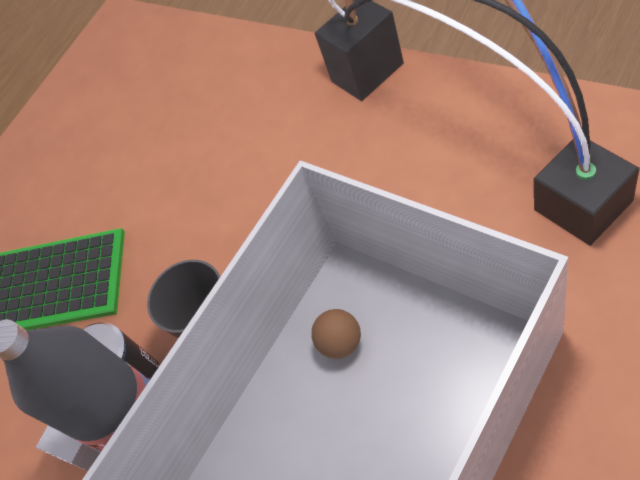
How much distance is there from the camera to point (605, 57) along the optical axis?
178.2 centimetres

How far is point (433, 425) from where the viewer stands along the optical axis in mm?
786

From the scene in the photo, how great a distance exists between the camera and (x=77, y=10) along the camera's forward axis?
242.8cm

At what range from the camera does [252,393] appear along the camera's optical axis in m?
0.859

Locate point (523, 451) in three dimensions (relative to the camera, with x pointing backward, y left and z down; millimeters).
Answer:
(-753, -209, 217)

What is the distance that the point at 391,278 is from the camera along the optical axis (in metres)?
0.889

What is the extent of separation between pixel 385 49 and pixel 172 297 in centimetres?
44.9

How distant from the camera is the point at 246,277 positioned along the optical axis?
2.562 ft

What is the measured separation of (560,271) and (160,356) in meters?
0.505

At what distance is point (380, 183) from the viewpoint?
3.175ft

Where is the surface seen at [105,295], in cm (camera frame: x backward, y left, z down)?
(-96.9, 28.3, 7.3)

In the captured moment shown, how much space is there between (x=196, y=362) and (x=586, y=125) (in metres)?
0.472

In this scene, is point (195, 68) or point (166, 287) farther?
point (195, 68)

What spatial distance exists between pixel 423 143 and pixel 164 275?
15.17 inches

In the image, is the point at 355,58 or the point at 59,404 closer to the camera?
the point at 59,404

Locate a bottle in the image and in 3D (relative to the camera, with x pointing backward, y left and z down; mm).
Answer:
(69, 381), at (-639, 218, 123)

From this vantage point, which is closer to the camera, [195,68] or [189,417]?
[189,417]

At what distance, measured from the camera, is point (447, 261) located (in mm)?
800
